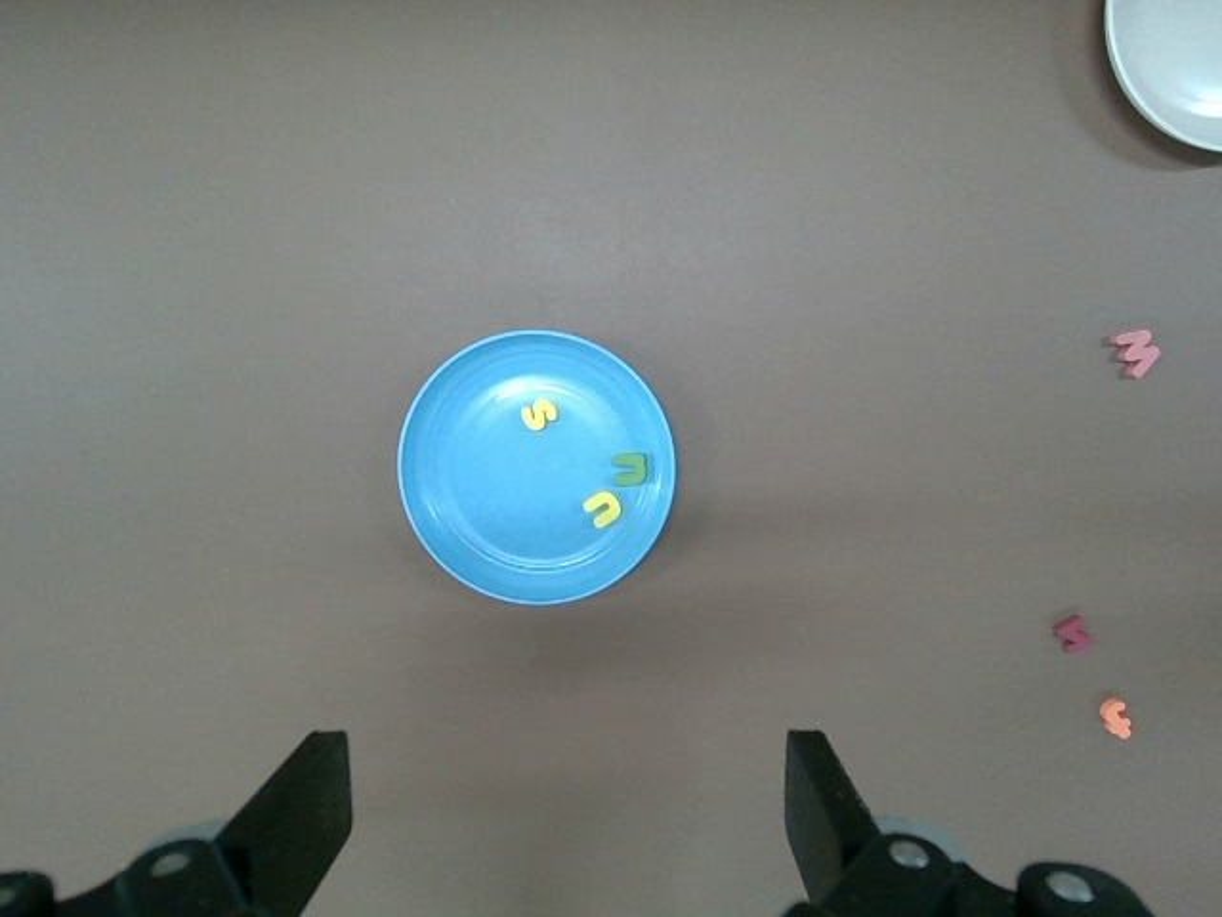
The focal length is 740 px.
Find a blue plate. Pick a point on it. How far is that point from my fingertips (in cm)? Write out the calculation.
Where the fingertips would meet: at (570, 746), depth: about 16.4 cm
Blue plate: at (537, 447), depth: about 54.2 cm
Ahead = object depth - fingertip depth = 54.2 - 16.4 = 37.8 cm
Right of the fingertips: about -4.8 cm
Down from the fingertips: about -7.6 cm
Distance = sqrt(ahead^2 + right^2 + down^2) = sqrt(37.8^2 + (-4.8)^2 + (-7.6)^2) = 38.9 cm
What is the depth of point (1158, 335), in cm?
53.8
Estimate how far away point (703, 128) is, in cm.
51.9
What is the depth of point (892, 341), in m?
0.539
